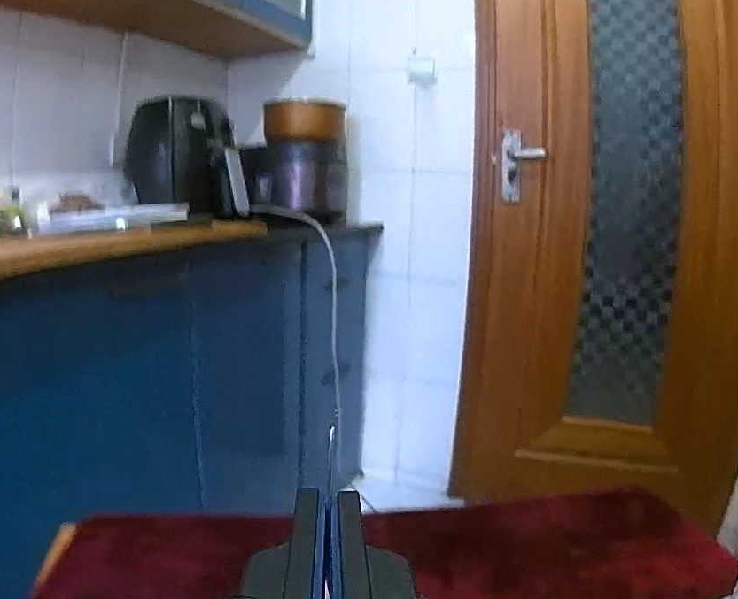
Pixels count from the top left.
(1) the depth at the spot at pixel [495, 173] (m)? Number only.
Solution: 1.31
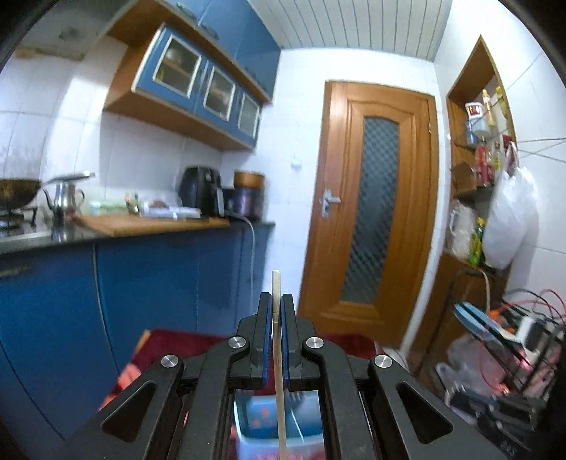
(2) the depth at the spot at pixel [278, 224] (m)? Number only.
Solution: 1.57
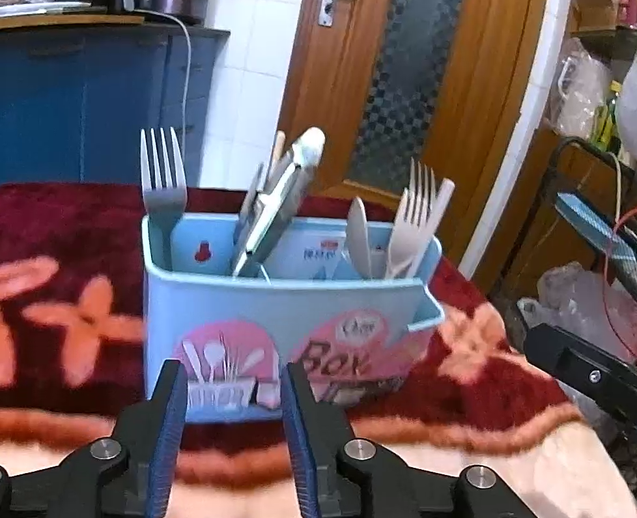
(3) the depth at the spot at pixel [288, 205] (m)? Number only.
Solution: 0.22
